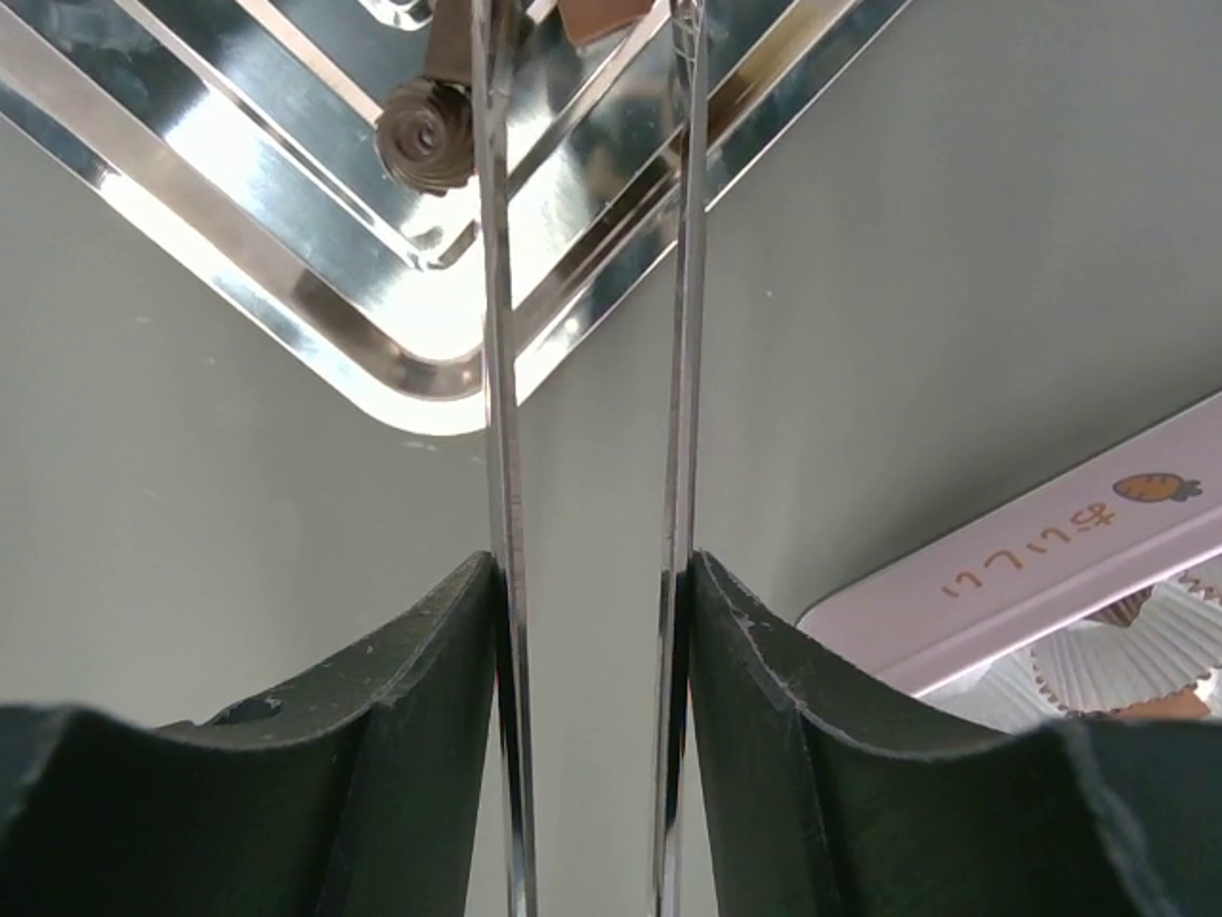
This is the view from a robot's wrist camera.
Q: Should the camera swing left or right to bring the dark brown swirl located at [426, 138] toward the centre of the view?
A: left
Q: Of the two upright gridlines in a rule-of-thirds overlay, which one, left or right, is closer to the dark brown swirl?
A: left
